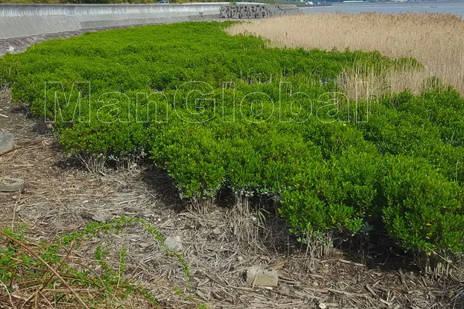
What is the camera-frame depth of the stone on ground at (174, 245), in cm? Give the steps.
Edge pixels: (164, 244), (182, 244)
Physical size across the line of sight ≈ 14.8 cm
Apparent size = 182 − 164 = 18 px
Focal length ≈ 470 px
Depth = focal length × physical size ÷ apparent size = 470 × 14.8 ÷ 18 = 386.4 cm
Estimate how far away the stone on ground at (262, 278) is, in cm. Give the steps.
Edge pixels: (245, 274), (278, 279)
Physical size across the line of sight ≈ 23.1 cm
Apparent size = √((278 − 245)² + (279 − 274)²) = 33 px
Depth = focal length × physical size ÷ apparent size = 470 × 23.1 ÷ 33 = 329.0 cm
